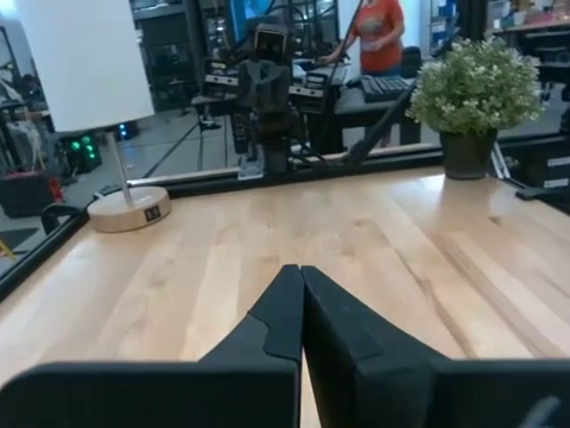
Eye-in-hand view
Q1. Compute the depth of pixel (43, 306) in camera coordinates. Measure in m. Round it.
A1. 0.44 meters

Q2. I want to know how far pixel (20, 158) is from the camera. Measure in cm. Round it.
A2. 354 centimeters

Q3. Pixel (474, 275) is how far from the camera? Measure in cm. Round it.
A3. 40 centimeters

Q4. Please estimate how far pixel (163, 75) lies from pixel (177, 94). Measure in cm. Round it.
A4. 28 centimeters

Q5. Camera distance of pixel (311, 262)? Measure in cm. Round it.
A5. 46 centimeters

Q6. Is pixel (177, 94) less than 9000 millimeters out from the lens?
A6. yes

